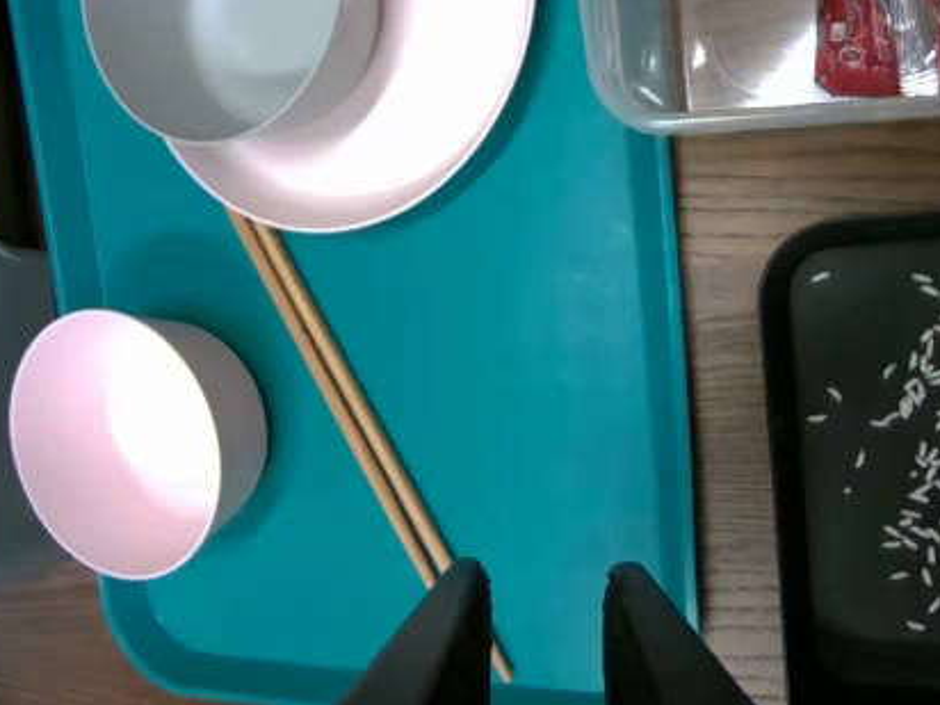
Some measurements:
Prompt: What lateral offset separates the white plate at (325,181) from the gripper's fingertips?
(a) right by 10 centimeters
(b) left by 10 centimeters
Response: b

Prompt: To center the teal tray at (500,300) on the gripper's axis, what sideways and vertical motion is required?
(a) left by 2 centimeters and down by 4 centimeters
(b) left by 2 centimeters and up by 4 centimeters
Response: a

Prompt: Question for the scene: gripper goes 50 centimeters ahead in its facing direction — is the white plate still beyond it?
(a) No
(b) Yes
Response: a

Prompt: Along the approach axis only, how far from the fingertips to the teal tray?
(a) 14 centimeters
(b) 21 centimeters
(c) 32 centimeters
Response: b

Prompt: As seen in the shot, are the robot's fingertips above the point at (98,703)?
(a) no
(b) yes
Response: b

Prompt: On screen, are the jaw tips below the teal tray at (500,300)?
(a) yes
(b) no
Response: a

